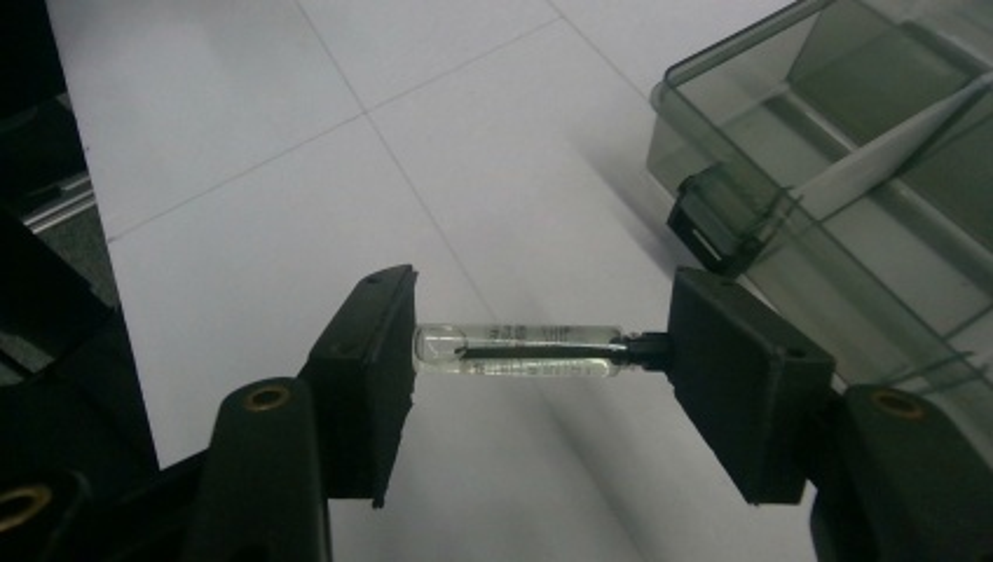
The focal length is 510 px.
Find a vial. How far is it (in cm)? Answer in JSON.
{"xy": [511, 350], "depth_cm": 8.5}
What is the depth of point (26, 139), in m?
1.041
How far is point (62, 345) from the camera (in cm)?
36.8
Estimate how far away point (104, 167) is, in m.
0.202
